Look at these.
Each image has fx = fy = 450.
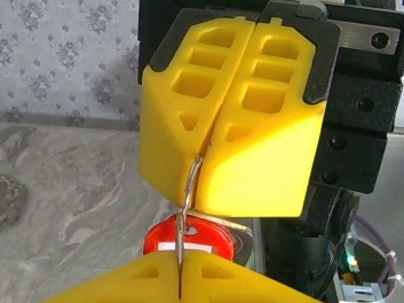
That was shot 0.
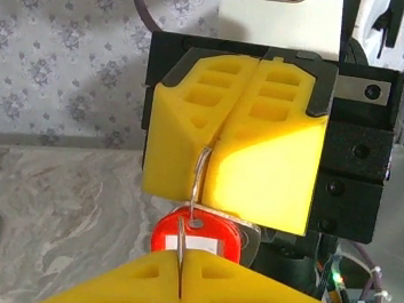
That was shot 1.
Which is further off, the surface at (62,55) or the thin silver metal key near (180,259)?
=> the surface at (62,55)
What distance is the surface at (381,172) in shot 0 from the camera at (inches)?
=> around 26.2 inches
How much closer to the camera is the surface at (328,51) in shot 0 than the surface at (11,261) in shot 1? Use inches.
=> 14.9 inches
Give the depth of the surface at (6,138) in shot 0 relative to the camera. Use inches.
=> around 27.1 inches
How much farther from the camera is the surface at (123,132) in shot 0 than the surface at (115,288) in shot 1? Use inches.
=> 25.5 inches
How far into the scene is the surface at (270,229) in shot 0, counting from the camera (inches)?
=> around 18.8 inches
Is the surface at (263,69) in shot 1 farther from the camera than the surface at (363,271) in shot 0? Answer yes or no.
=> no
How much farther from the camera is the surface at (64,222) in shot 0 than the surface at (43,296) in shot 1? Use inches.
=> 2.9 inches
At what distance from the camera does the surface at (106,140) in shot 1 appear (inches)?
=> around 31.0 inches
